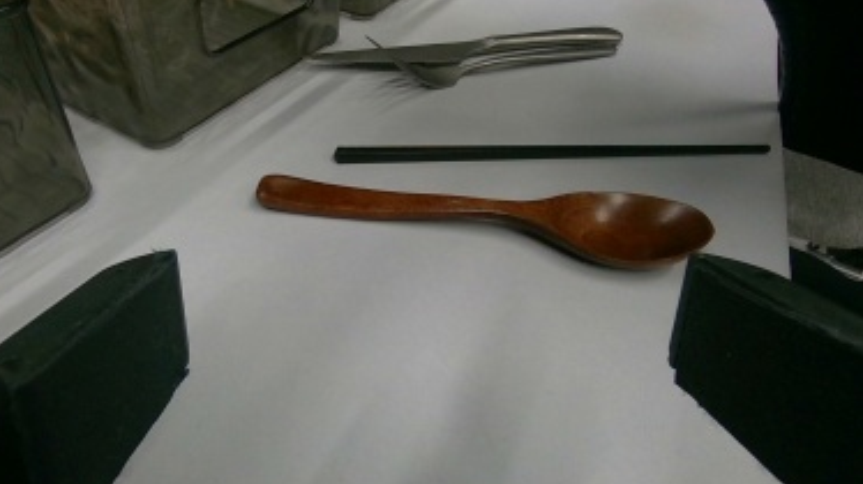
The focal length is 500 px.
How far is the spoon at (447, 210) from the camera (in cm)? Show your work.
True size ≈ 18.3 cm
Edges: (257, 189), (706, 239)
Size in pixels = √((706 - 257)² + (239 - 189)²) = 452 px
Depth = focal length × true size / size in pixels = 500 × 18.3 / 452 = 20.2 cm
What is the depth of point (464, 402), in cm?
16.0
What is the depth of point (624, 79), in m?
0.322
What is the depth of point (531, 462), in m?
0.149
